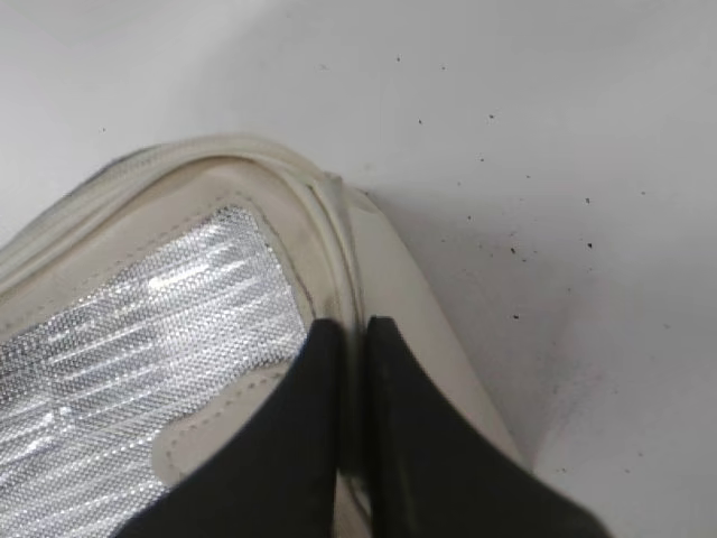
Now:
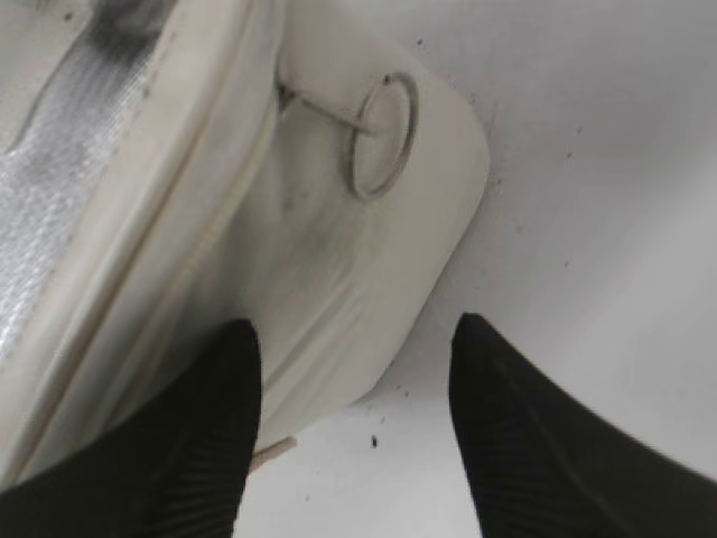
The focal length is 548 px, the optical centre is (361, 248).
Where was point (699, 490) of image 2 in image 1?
on the gripper
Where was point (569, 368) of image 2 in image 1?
out of view
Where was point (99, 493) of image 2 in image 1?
on the gripper
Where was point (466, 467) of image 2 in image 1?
on the gripper
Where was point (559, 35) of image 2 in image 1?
[580, 343]
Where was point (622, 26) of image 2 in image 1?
[635, 364]
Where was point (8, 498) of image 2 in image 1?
on the gripper
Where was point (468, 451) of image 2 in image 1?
on the gripper
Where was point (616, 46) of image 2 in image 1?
[626, 378]
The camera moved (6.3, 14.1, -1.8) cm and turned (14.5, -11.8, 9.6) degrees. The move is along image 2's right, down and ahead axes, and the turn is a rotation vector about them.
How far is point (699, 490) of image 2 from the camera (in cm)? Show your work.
In image 1: it moves with the camera, so can't triangulate
Depth ≈ 6.2 cm
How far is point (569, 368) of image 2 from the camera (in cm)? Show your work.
In image 1: out of view, so can't triangulate
Depth ≈ 17.9 cm
